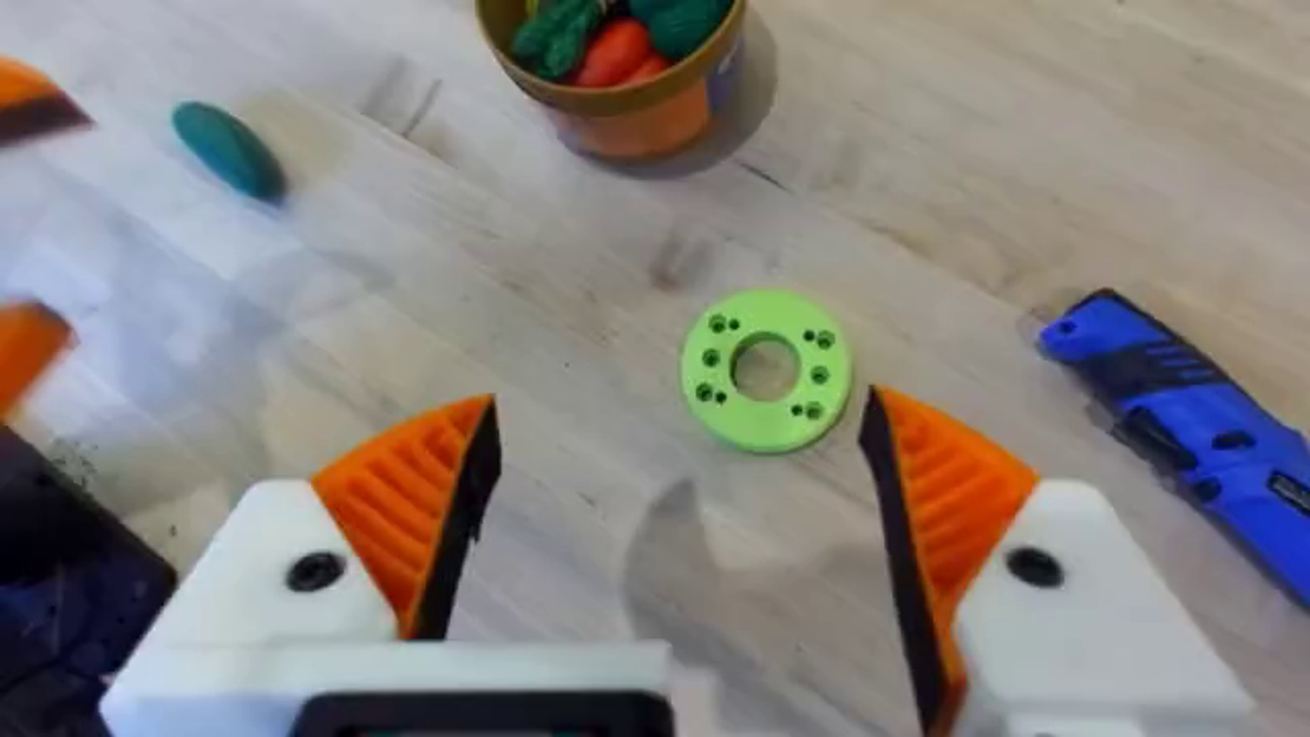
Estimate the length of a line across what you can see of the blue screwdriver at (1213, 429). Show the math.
True span ≈ 5.0 cm
Edges: (1169, 478), (1247, 394)
Apparent span = sqrt((1247 - 1169)^2 + (478 - 394)^2) = 115 px
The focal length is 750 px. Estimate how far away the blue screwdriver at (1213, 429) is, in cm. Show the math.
Depth = focal length * true span / apparent span = 750 * 5.0 / 115 = 32.6 cm
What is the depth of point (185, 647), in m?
0.103
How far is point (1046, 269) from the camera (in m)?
0.404
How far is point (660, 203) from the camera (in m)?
0.444
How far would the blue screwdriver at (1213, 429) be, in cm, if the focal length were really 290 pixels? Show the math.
Depth = focal length * true span / apparent span = 290 * 5.0 / 115 = 12.6 cm
